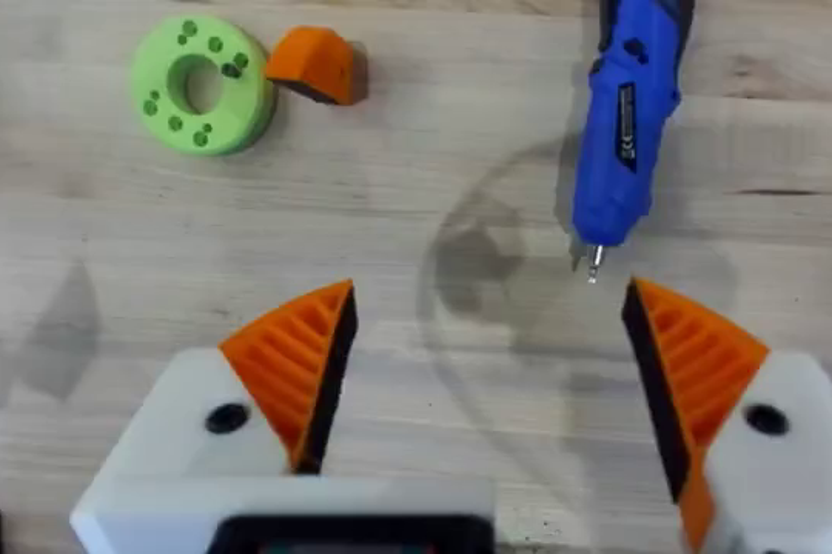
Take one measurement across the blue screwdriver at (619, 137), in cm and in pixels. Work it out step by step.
True size ≈ 4.5 cm
Edges: (584, 132), (660, 144)
Size in the image = √((660 - 584)² + (144 - 132)²) = 77 px
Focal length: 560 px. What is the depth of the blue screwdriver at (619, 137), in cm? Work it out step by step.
Depth = focal length · true size / size in the image = 560 · 4.5 / 77 = 32.7 cm
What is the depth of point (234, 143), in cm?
36.8
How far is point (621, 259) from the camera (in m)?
0.38
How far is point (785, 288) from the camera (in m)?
0.38
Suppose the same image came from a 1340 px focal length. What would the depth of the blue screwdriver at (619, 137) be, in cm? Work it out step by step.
Depth = focal length · true size / size in the image = 1340 · 4.5 / 77 = 78.3 cm
